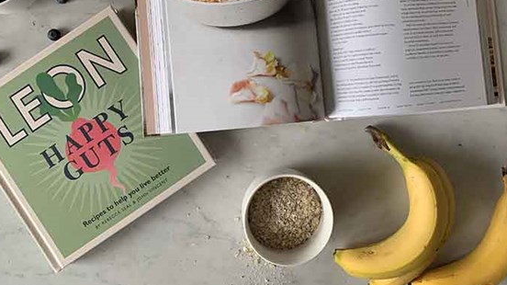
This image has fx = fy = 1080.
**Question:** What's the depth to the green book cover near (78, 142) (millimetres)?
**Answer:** It's about 1135 millimetres away.

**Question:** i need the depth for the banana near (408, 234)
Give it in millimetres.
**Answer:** It's about 1116 millimetres away.

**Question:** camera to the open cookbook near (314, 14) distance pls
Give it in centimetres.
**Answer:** About 109.6 centimetres from the camera.

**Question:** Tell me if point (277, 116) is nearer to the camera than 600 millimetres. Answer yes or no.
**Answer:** No

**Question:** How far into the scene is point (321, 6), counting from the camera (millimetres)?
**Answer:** 1098 millimetres from the camera.

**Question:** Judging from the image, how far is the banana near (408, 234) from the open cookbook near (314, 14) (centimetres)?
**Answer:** Around 24.7 centimetres, point to point.

